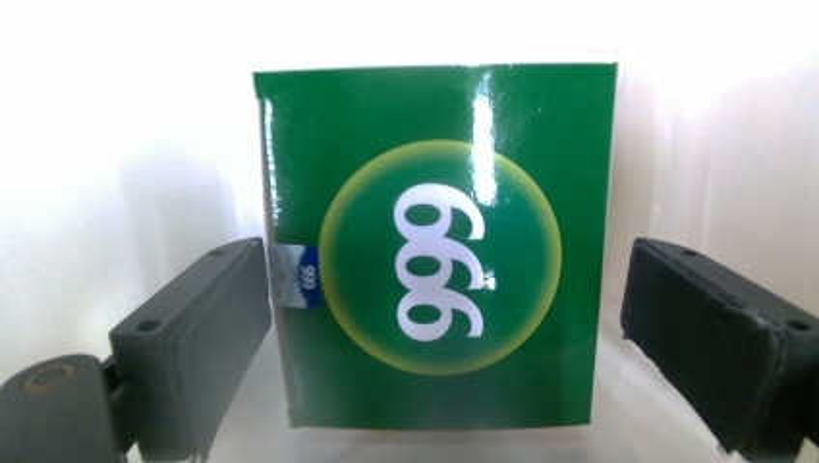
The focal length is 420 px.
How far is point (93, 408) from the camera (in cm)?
5.3
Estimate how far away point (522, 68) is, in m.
0.07
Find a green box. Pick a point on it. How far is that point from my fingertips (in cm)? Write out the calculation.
Where the fingertips would meet: pixel (442, 255), depth ≈ 11.2 cm
Green box: pixel (435, 164), depth ≈ 7.8 cm
Ahead = object depth − fingertip depth = 7.8 − 11.2 = -3.4 cm
Right of the fingertips ≈ -0.4 cm
Down from the fingertips ≈ -1.9 cm
Straight-line distance = √(ahead² + right² + down²) = √((-3.4)² + (-0.4)² + (-1.9)²) = 3.9 cm
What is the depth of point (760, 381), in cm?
6.2
